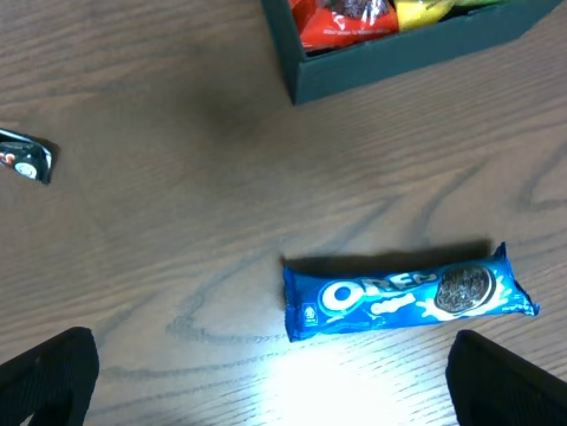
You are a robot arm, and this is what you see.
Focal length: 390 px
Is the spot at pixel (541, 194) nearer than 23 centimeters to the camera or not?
No.
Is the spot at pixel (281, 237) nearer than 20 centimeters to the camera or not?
No.
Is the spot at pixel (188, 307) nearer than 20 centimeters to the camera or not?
No.
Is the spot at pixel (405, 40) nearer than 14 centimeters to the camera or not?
No.
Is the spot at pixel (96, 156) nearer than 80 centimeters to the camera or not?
Yes.
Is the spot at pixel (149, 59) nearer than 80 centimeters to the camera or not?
Yes.
